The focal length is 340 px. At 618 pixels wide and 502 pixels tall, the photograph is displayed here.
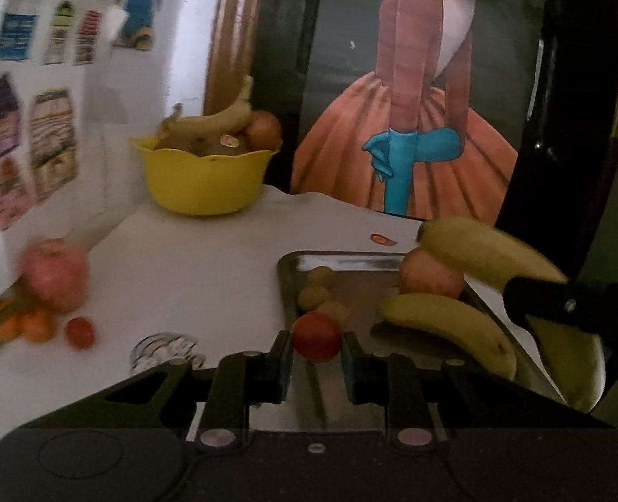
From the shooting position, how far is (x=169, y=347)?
0.234 metres

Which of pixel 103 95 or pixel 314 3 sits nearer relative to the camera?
pixel 103 95

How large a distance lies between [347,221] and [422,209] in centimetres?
42.1

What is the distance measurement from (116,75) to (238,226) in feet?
0.871

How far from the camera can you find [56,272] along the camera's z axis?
0.701 ft

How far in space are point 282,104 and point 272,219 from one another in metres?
0.392

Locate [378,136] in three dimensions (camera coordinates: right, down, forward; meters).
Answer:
(0.166, -0.276, 0.772)

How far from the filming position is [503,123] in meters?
0.745

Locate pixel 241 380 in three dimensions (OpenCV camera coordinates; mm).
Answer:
(-18, 35, 85)

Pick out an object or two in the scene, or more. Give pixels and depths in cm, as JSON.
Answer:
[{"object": "white cloth", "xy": [187, 273], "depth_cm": 32.7}, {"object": "framed painting", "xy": [403, 129], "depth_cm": 76.3}, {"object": "metal tray", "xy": [336, 257], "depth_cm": 37.8}, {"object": "banana", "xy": [448, 330], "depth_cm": 26.2}, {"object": "pink apple", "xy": [55, 275], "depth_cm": 21.2}, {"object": "yellow bowl", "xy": [205, 177], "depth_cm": 39.0}]

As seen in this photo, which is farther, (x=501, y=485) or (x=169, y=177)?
(x=169, y=177)

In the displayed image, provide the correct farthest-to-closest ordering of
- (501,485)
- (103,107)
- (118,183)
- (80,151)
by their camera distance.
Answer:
(118,183) > (103,107) > (80,151) > (501,485)

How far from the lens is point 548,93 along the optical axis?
2.287ft

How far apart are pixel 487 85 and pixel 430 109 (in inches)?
7.23

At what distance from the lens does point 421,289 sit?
11.75 inches

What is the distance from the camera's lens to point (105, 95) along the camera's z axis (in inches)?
12.52

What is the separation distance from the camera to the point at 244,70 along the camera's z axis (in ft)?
1.666

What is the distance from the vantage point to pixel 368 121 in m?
0.754
